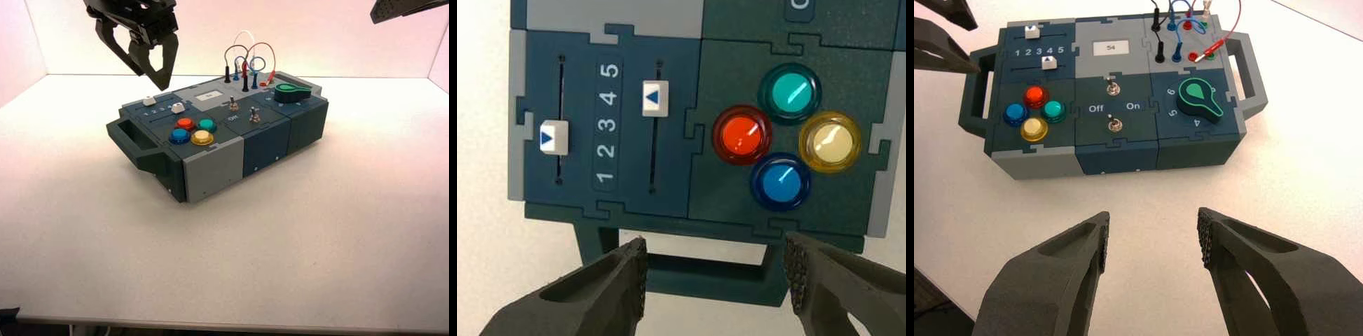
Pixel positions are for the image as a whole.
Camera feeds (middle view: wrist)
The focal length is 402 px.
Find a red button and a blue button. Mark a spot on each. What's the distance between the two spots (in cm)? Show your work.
Red button: pixel (740, 134), depth ≈ 20.8 cm
Blue button: pixel (780, 182), depth ≈ 20.9 cm
Gap in the image plane ≈ 3.3 cm
Depth gap = 20.9 − 20.8 = 0.1 cm
Total distance = √(gap in the image plane² + depth gap²) = √(3.3² + 0.1²) = 3.3 cm
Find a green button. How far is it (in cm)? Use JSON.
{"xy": [791, 92], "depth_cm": 20.2}
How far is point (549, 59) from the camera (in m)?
0.223
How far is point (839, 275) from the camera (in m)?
0.097
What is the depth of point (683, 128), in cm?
22.0
